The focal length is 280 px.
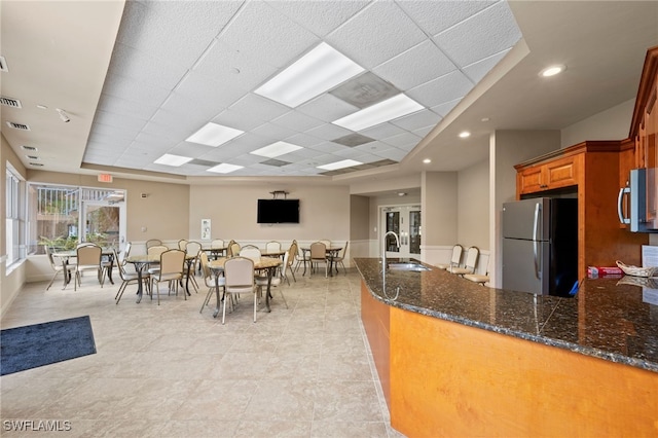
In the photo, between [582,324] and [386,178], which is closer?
[582,324]

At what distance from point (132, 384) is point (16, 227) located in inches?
235

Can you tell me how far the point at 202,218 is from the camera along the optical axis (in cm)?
906

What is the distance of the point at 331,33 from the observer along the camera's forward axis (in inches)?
83.3

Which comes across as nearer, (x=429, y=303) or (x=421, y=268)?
(x=429, y=303)

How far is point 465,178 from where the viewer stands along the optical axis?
630 centimetres

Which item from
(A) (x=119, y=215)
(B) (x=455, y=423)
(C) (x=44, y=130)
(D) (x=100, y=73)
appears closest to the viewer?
(B) (x=455, y=423)

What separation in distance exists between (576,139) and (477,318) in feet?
10.8

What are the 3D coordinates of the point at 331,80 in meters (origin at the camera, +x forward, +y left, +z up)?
(2.81, -0.03, 1.39)

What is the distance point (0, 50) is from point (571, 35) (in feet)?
13.2

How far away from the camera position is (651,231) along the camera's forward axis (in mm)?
1825

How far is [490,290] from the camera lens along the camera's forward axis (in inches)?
75.5

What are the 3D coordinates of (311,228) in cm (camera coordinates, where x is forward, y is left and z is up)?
(912, 59, -32)

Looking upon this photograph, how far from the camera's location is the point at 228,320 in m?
4.07

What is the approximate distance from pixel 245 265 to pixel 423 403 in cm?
297

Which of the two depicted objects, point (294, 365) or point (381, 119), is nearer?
point (294, 365)

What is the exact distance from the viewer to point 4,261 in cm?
448

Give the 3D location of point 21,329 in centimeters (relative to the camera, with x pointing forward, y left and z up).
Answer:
(371, 409, -147)

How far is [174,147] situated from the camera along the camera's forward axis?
516cm

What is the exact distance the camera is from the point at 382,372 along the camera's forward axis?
2.26 meters

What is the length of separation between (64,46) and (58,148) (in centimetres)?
383

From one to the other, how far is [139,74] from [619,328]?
3.84 meters

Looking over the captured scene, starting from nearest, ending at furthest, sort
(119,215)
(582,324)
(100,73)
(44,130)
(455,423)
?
1. (582,324)
2. (455,423)
3. (100,73)
4. (44,130)
5. (119,215)
